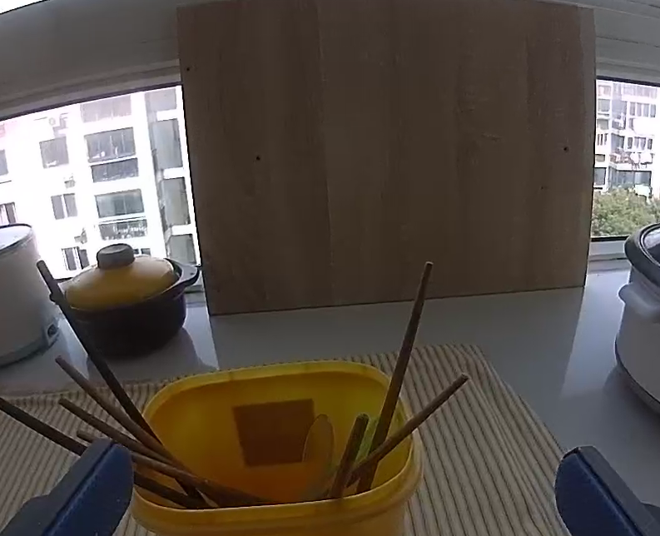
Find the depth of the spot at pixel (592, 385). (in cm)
Its depth is about 48.4 cm.

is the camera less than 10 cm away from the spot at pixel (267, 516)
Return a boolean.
false

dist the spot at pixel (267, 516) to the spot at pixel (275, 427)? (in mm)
116 mm or so.

